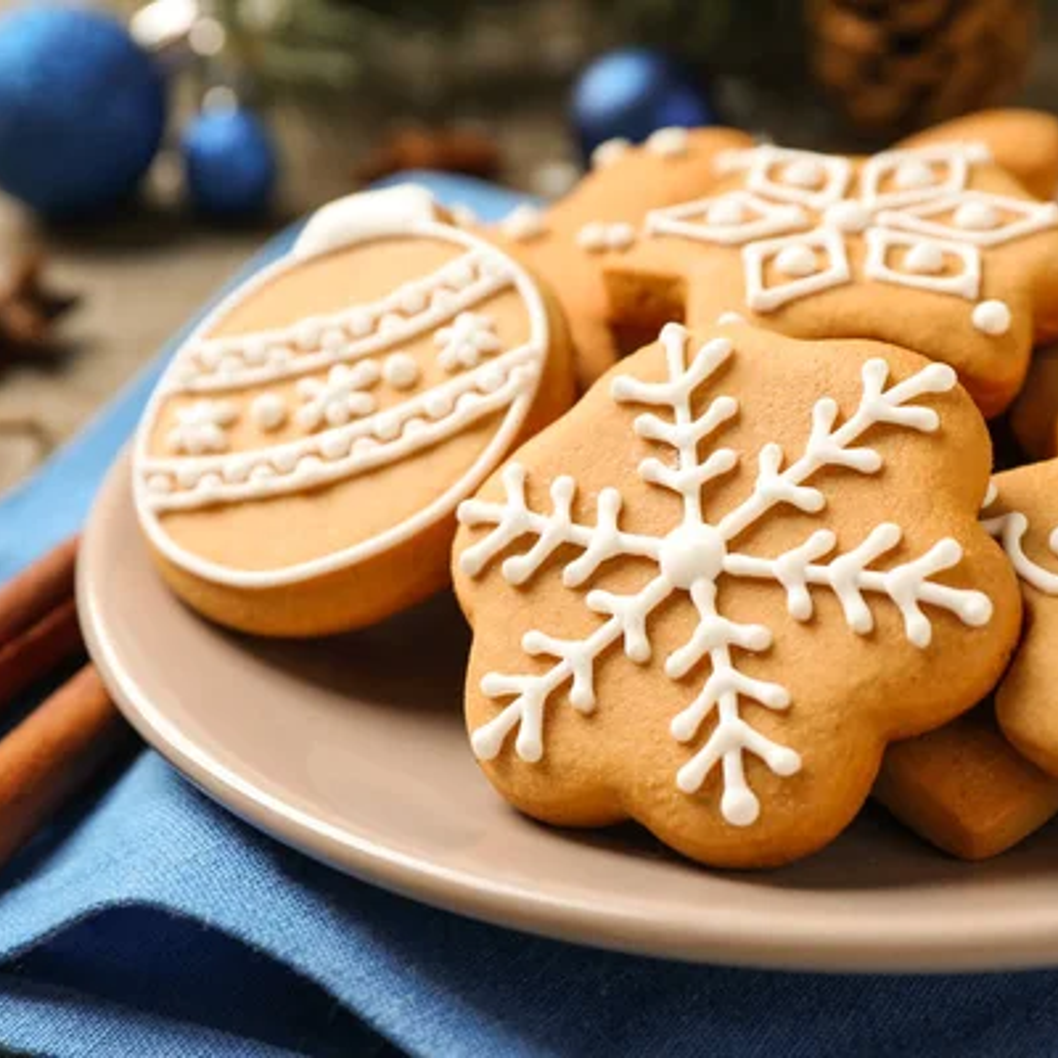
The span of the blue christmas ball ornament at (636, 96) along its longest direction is 2.6 cm.
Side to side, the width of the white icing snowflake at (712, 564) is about 6.8 cm.
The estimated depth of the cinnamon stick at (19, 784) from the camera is 35.5 cm.
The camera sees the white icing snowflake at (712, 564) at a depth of 31.8 cm.
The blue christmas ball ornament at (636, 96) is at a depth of 50.8 cm.
